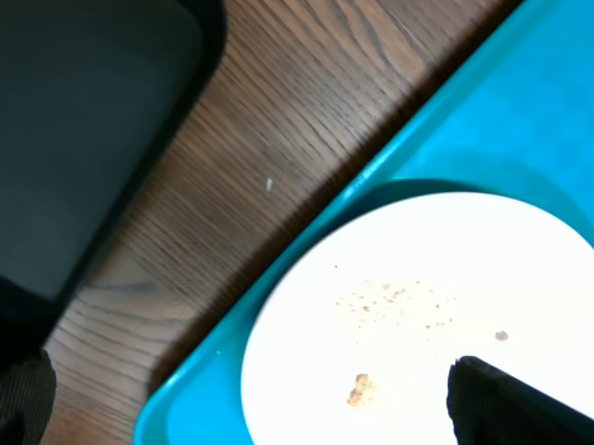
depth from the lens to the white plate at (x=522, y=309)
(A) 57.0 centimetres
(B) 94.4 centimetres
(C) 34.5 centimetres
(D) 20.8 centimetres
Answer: D
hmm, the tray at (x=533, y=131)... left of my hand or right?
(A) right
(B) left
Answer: A
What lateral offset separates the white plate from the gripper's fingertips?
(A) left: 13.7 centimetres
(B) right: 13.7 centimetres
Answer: B
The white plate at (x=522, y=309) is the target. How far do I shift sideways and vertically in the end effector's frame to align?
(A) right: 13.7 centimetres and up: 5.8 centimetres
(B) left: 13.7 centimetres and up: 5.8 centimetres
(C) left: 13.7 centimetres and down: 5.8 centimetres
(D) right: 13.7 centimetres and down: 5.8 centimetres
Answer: D
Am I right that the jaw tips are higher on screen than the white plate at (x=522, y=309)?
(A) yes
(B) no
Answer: B
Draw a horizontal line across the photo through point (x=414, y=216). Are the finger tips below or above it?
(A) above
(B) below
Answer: B
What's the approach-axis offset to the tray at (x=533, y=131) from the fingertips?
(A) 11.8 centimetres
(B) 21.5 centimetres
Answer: A
